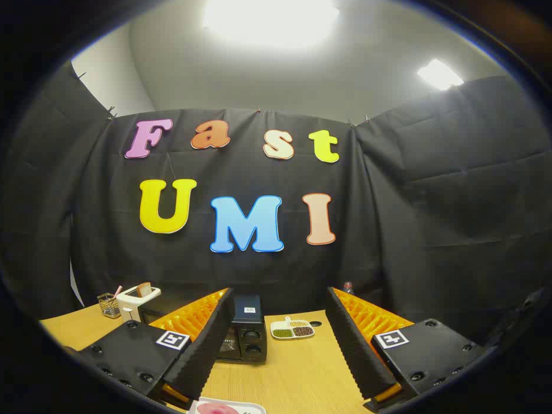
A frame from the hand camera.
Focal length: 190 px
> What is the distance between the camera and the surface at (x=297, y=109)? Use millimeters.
approximately 1867 mm
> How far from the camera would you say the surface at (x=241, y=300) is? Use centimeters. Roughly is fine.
approximately 50 cm
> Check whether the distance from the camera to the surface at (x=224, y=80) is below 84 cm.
no
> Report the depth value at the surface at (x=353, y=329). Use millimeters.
approximately 75 mm
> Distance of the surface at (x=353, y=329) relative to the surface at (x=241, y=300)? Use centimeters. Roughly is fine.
approximately 50 cm
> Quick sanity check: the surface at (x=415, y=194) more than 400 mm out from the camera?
yes
